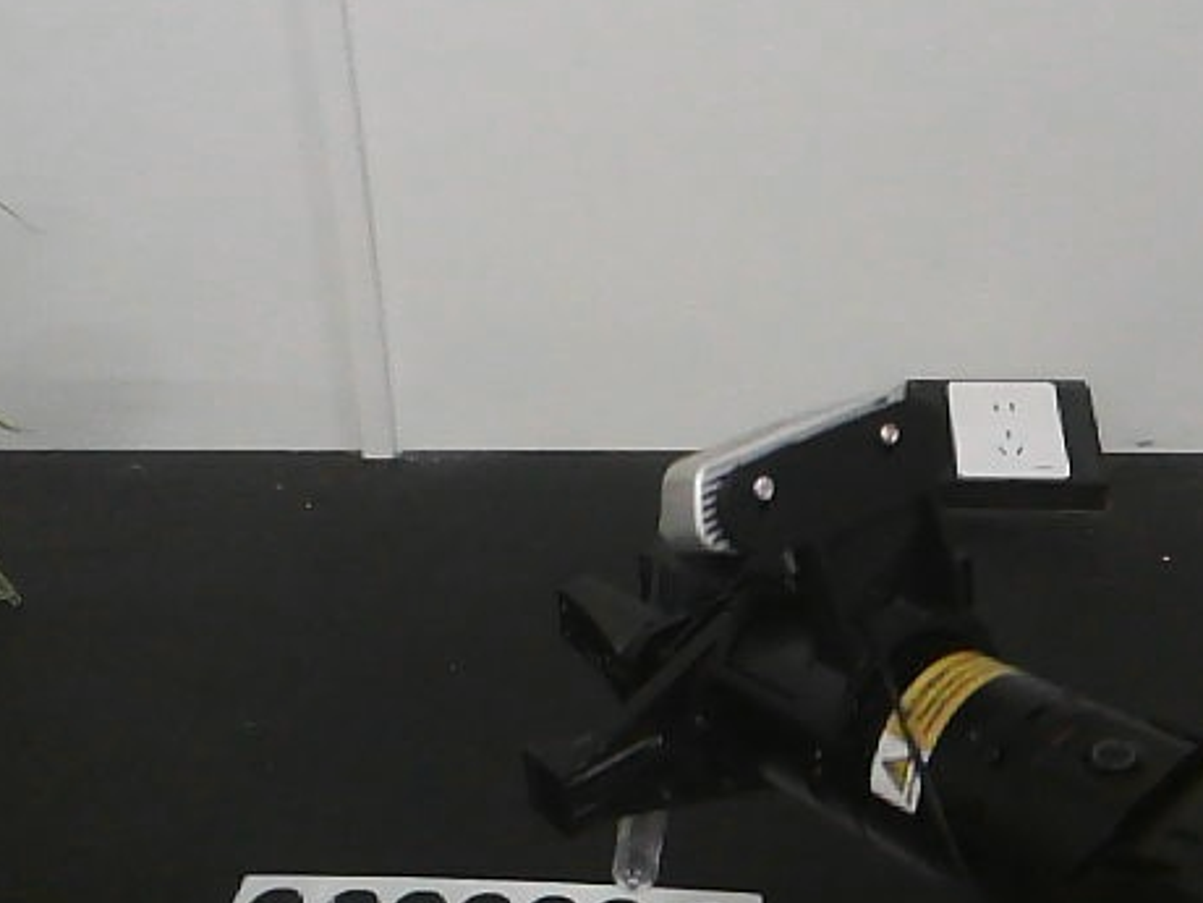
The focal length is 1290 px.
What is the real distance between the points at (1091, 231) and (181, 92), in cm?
70.1
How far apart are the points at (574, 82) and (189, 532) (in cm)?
44.9
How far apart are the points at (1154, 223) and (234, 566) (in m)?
0.739
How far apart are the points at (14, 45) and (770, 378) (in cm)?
62.1
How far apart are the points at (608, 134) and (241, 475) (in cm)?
41.0
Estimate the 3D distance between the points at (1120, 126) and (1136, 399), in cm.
23.0
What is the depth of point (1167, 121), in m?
0.965
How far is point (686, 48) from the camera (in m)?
0.938
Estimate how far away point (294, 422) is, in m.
1.075
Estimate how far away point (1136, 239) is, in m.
1.003
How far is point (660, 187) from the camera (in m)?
0.987
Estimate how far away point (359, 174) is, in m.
0.969
